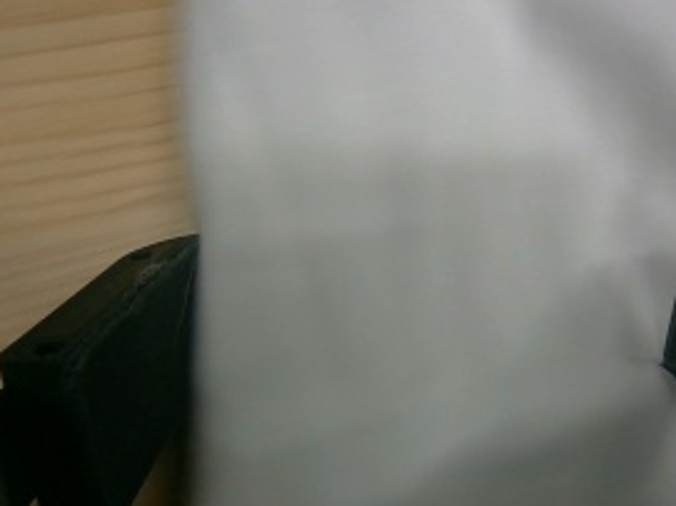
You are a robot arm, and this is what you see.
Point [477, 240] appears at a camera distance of 11.1 cm.
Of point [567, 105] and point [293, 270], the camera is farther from point [567, 105].
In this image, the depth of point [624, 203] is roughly 11.6 cm.
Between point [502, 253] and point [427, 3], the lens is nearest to point [502, 253].
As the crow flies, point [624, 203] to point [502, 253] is 3.3 cm.
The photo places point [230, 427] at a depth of 9.5 cm.
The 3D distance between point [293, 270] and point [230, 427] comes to 3.0 cm.
